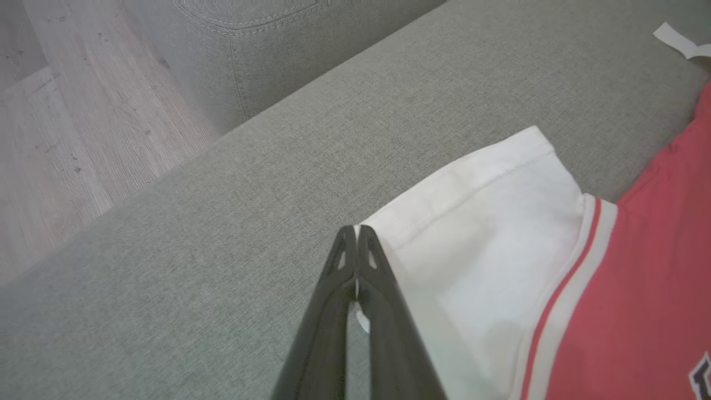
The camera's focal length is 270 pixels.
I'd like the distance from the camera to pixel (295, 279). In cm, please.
14.5 centimeters

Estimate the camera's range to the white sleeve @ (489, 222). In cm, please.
14.7 centimeters

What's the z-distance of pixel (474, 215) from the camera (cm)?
14.8 centimeters

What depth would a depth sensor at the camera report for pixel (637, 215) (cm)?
15.4 centimeters

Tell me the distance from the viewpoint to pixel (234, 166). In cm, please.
17.4 centimeters

